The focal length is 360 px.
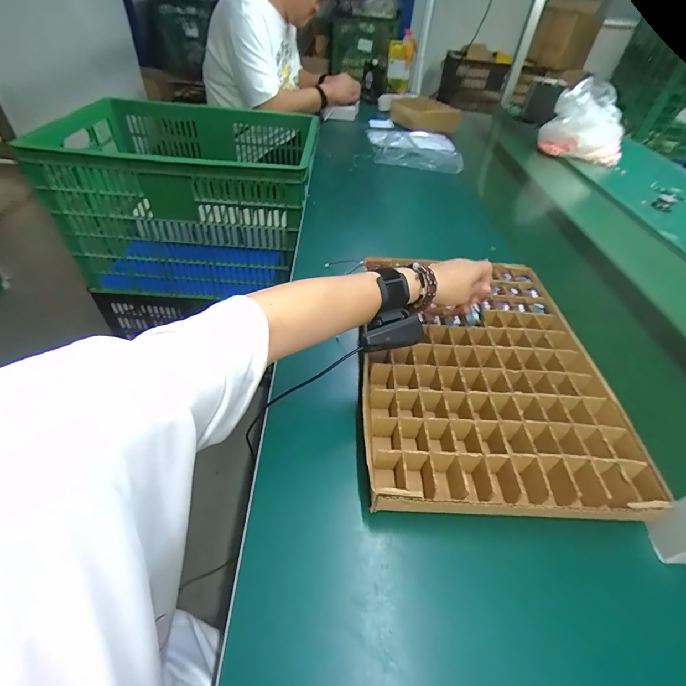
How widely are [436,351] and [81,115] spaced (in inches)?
42.63

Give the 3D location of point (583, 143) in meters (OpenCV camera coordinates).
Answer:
(0.735, -0.610, 1.098)

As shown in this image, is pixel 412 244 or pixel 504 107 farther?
pixel 504 107

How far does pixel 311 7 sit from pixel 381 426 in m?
1.23

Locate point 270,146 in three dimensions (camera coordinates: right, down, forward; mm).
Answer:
(-221, -601, 1101)

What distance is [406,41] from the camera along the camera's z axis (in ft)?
4.43

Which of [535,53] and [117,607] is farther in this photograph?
[535,53]

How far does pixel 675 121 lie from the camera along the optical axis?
197.3cm

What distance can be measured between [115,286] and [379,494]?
109.5cm

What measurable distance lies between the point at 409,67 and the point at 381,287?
144.7 cm

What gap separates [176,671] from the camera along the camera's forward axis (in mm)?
363

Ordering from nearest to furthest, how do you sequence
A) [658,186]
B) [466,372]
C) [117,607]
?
[117,607], [466,372], [658,186]

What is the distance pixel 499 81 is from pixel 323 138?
1466 mm

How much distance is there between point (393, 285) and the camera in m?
0.39

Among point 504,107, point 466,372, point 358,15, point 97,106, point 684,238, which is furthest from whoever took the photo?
point 358,15

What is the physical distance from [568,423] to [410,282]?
0.24 metres

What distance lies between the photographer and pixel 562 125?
3.691 ft

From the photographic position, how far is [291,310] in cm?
34.3

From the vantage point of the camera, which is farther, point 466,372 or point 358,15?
point 358,15

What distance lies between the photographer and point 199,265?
1.00 m

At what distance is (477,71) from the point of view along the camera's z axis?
193.8 cm

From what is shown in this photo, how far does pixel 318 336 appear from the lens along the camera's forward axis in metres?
0.38

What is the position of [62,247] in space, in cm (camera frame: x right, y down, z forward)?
(-81.9, -28.1, 105.3)
